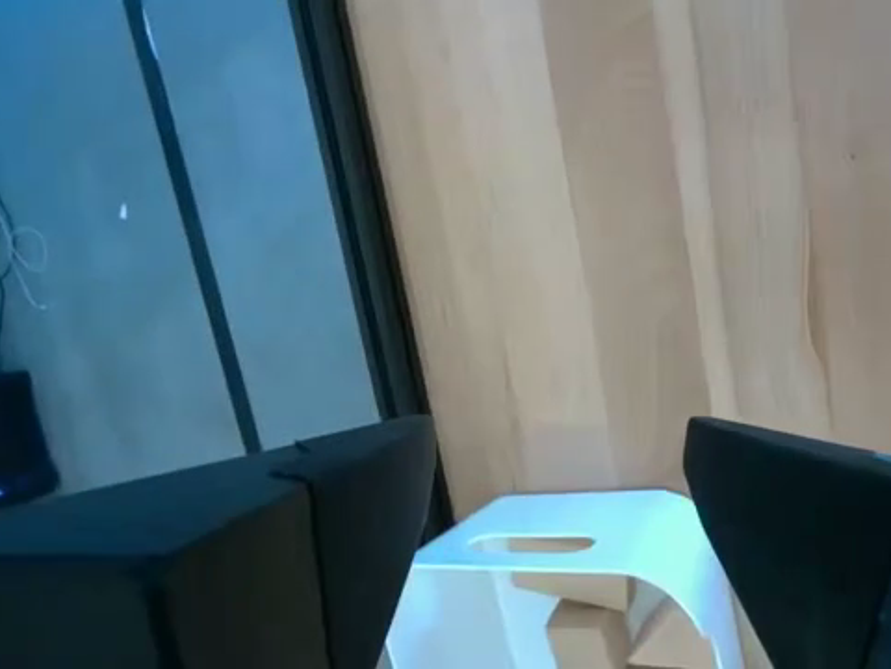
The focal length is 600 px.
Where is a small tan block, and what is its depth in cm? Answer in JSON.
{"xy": [587, 629], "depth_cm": 27.2}
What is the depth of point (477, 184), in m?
0.289
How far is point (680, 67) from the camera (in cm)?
23.7
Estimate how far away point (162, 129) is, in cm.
156.2
